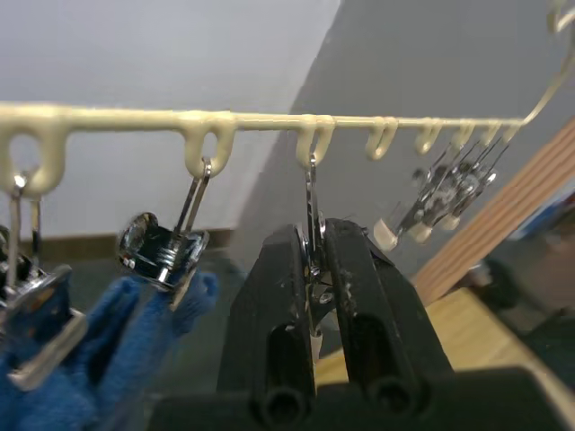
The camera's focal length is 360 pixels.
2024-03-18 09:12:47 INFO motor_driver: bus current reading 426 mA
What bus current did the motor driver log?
426 mA
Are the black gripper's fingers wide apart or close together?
Close together
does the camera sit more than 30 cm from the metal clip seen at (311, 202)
no
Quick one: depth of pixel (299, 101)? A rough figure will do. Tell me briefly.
About 101 cm.
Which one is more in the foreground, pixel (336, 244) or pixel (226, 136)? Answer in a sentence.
Pixel (336, 244) is closer to the camera.
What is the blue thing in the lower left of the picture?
It is a piece of blue fabric hanging from metal clips.
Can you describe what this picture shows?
A black gripper reaches up to a shiny clip hanging from a cream-coloured rail with loops, with more clips to either side and some blue fabric on the left.
